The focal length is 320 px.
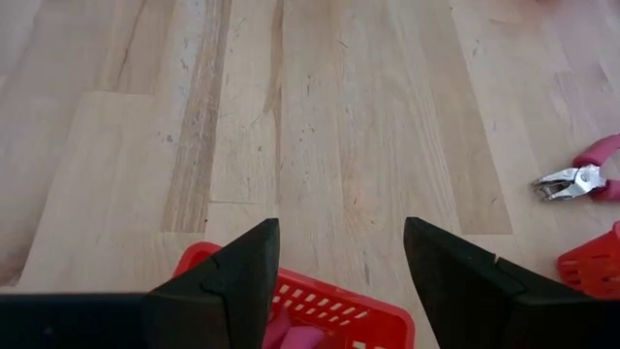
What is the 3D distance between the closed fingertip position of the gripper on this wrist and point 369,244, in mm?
116

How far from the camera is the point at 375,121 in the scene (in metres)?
0.26

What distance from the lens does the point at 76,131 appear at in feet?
0.68

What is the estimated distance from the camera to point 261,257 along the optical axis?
79 millimetres

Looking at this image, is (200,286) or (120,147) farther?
(120,147)

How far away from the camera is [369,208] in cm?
22.9

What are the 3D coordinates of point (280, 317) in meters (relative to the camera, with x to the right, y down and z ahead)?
(-0.017, 0.080, 0.179)

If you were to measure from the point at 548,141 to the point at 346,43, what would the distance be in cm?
21.3

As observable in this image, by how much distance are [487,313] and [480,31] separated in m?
0.37

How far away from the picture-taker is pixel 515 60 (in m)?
0.33

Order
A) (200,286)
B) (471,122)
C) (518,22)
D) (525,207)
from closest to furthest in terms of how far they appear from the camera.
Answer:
(200,286), (525,207), (471,122), (518,22)

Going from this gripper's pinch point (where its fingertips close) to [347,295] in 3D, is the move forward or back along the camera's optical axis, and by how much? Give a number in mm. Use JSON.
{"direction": "forward", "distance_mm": 37}

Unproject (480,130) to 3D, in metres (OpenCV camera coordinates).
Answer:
(0.154, -0.041, 0.283)

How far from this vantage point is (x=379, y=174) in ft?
0.79

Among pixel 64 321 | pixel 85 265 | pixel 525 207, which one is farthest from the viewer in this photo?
pixel 525 207

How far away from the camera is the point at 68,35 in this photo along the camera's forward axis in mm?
235

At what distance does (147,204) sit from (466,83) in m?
0.29

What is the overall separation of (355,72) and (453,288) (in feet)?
0.78

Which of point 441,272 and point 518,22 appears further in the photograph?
point 518,22

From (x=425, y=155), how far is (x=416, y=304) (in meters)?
0.12

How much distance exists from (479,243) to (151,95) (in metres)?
0.27

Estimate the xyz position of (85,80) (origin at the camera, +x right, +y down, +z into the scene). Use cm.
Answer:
(-16.1, -6.8, 22.3)

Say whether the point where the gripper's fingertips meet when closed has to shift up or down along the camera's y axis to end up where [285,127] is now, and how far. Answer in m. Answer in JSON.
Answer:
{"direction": "up", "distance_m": 0.056}

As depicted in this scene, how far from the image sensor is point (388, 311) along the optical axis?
0.14m

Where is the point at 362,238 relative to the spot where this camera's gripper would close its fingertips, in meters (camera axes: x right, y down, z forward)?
(0.025, 0.025, 0.109)

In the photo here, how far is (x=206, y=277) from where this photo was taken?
6.4 centimetres

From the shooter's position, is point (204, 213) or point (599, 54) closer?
point (204, 213)
